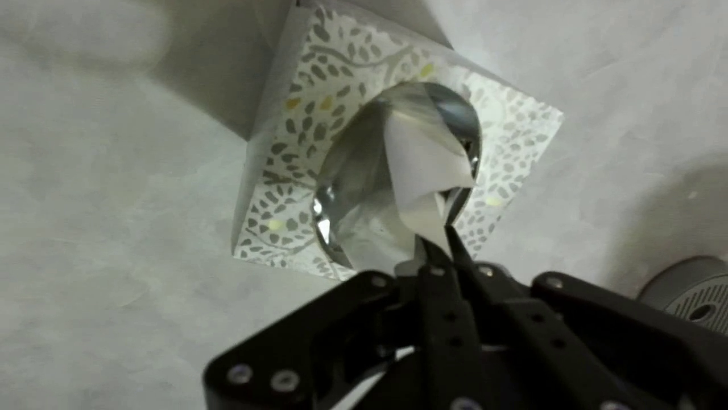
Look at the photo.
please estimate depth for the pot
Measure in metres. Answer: I can't find the pot in this picture.
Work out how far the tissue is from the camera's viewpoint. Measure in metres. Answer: Roughly 0.147 m from the viewpoint.
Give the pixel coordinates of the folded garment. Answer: I don't see any folded garment in this image.
